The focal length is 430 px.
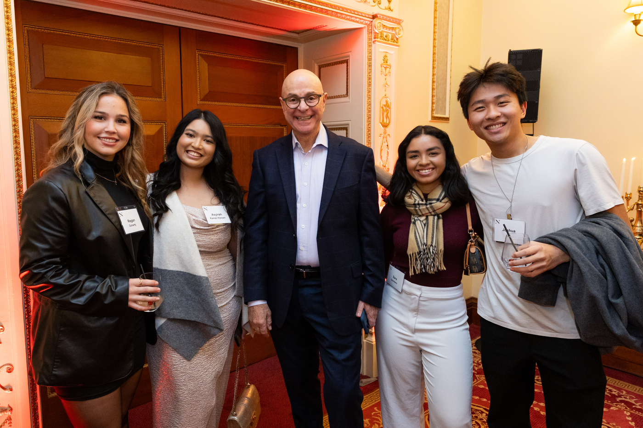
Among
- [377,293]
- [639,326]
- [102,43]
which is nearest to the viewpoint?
[639,326]

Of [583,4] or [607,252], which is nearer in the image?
[607,252]

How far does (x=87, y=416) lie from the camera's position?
4.99ft

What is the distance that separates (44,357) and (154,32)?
1987mm

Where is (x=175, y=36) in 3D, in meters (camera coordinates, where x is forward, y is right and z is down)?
(2.71, -0.93, -1.13)

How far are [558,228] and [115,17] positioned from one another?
2567 mm

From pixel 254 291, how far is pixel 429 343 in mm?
779

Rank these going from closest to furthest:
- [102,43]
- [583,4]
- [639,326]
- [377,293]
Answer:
[639,326] → [377,293] → [102,43] → [583,4]

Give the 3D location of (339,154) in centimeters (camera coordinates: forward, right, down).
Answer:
(188, 8, -26)

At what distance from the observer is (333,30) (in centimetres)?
307

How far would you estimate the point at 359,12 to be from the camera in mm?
2889

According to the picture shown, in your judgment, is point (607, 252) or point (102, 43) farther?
point (102, 43)

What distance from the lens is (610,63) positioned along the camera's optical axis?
3.19 metres

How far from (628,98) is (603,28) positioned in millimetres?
567

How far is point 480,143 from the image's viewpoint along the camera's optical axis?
4066 millimetres

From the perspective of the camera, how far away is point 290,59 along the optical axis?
3307mm

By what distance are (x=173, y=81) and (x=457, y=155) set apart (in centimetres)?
248

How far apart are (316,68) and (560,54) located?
197 cm

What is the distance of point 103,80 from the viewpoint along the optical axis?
96.7 inches

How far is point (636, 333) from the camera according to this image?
4.70 feet

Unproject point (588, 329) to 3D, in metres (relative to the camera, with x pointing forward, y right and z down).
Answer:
(1.48, 0.92, 0.40)

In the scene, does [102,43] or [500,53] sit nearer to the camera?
[102,43]

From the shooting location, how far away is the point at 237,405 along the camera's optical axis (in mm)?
1891
